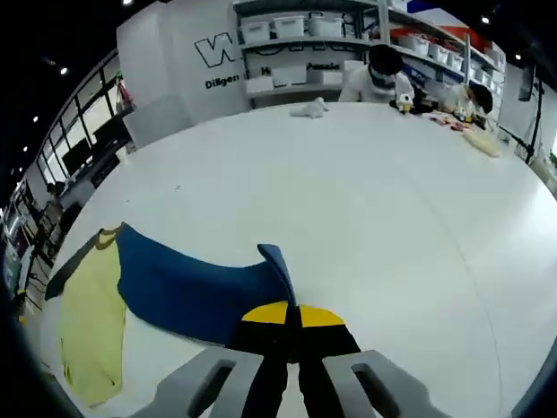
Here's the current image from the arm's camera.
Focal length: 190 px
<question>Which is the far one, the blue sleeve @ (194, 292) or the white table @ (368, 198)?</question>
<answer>white table</answer>
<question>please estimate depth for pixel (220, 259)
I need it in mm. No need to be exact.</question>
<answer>243</answer>
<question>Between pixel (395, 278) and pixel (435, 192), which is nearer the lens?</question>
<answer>pixel (395, 278)</answer>
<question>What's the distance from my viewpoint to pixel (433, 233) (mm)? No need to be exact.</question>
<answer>209</answer>
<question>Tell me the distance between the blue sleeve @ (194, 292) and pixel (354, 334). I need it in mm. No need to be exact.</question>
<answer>182</answer>
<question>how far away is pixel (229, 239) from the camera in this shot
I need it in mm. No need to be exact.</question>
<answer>268</answer>
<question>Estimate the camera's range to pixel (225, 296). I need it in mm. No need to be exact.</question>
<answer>185</answer>
